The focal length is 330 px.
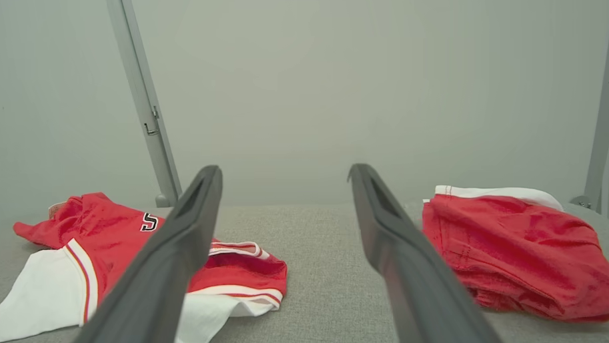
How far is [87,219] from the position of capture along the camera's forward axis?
42.9cm

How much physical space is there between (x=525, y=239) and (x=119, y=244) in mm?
426

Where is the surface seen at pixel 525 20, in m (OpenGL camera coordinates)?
(0.370, 0.253, -0.559)

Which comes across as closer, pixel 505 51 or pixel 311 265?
pixel 311 265

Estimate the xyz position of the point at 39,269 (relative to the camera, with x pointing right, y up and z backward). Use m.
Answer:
(-0.320, -0.120, -0.375)

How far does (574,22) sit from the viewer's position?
0.547m

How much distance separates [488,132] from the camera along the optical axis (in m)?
0.646

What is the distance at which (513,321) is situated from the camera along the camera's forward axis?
0.279 metres

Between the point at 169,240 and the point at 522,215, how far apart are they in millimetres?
336

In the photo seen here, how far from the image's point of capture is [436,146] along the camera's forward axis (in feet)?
2.192

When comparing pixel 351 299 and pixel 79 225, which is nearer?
pixel 351 299

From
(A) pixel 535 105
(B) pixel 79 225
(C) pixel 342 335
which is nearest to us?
(C) pixel 342 335

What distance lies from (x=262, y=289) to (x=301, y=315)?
1.69 inches

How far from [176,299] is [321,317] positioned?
9.74 inches

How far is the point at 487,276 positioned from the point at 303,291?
15.7 centimetres

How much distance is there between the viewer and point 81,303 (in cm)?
32.7

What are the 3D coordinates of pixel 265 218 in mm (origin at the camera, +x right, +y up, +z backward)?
(-56, -67, -476)

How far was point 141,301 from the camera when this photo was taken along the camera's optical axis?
0.065 m

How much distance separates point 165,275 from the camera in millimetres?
71

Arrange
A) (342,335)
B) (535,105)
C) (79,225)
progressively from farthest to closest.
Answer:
(535,105), (79,225), (342,335)

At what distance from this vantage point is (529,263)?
0.275 m

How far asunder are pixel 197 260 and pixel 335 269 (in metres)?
0.284

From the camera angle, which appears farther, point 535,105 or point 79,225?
point 535,105
